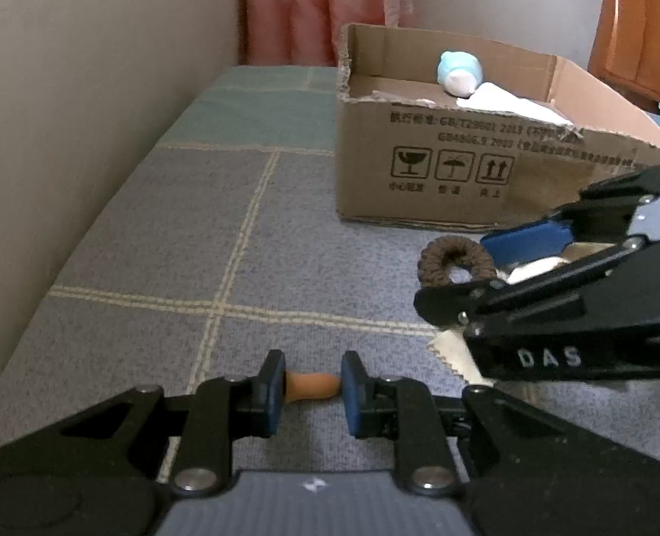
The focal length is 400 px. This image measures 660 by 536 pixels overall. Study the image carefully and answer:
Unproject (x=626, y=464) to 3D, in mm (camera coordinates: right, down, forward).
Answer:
(56, 37, 53)

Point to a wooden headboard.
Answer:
[655,25]

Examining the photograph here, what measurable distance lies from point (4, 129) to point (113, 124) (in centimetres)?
12.1

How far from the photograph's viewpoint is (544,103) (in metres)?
0.398

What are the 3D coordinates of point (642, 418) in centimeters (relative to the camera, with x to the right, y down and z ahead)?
(15.7, 7.5, 14.6)

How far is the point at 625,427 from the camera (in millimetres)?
144

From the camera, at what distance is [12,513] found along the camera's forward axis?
0.126 feet

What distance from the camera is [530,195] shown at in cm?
21.7

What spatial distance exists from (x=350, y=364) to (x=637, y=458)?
0.090 meters

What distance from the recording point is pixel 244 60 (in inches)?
26.27

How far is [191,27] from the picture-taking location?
1.309 feet

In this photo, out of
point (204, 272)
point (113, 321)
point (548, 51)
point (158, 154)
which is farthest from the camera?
point (548, 51)

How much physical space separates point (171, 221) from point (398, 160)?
0.141 metres

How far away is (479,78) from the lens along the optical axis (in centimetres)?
34.9

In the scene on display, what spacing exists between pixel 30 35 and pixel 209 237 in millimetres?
169

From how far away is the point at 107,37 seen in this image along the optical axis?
0.234 meters

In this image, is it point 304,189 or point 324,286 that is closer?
point 324,286

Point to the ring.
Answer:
[451,259]

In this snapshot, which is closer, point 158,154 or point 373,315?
point 373,315
